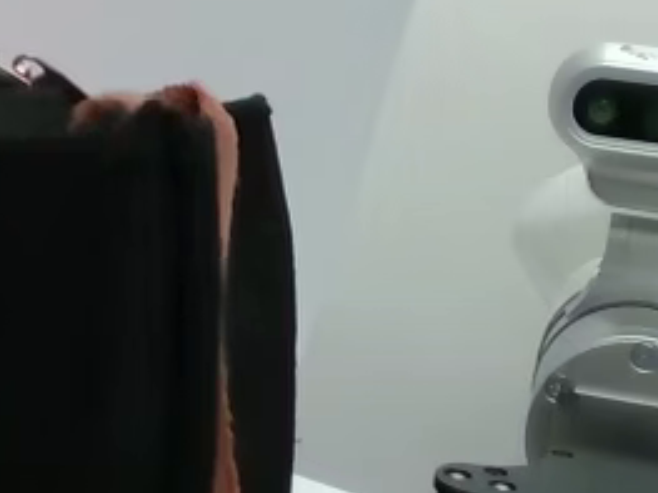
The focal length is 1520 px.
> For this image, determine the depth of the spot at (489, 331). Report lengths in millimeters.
around 1952 mm
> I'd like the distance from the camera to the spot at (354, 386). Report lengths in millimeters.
around 1973 mm
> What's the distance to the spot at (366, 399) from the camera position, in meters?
around 1.976 m
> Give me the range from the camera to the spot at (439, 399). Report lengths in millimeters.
around 1975 mm
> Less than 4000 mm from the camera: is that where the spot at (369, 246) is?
yes
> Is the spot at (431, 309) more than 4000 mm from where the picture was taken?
no
